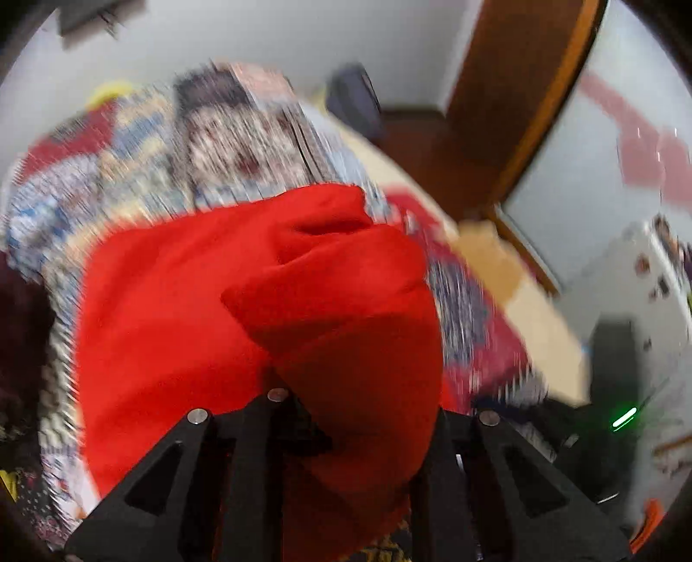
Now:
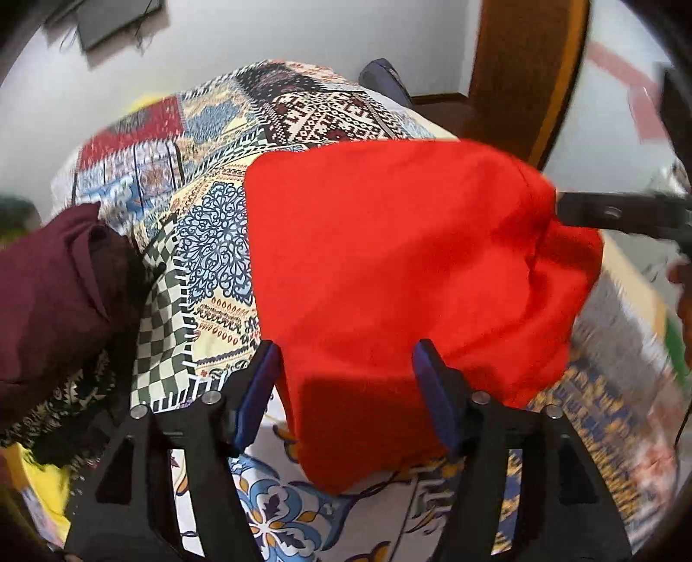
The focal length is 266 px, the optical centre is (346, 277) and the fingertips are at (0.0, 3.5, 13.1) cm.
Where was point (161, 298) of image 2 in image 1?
[52, 350]
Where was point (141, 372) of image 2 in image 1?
[42, 416]
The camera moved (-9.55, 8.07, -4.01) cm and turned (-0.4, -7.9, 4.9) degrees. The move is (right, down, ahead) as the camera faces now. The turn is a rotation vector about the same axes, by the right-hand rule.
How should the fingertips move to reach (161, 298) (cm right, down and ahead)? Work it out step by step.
In image 1: (52, 350)
Lens distortion: too large to triangulate
Depth ≈ 21.3 cm
Right of the camera ≈ -18.1 cm
Down from the camera ≈ 2.0 cm
Offset = (right, down, depth) - fingertips = (-18.1, 2.0, 21.3) - (0.0, 3.5, 13.1) = (-18.1, -1.5, 8.2) cm
Between the fingers? no
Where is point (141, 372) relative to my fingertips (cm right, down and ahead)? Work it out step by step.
In image 1: (42, 416)
Lens distortion: too large to triangulate
Depth ≈ 17.7 cm
Right of the camera ≈ -18.8 cm
Down from the camera ≈ 8.7 cm
Offset = (right, down, depth) - fingertips = (-18.8, 8.7, 17.7) - (0.0, 3.5, 13.1) = (-18.8, 5.2, 4.6) cm
Between the fingers? no
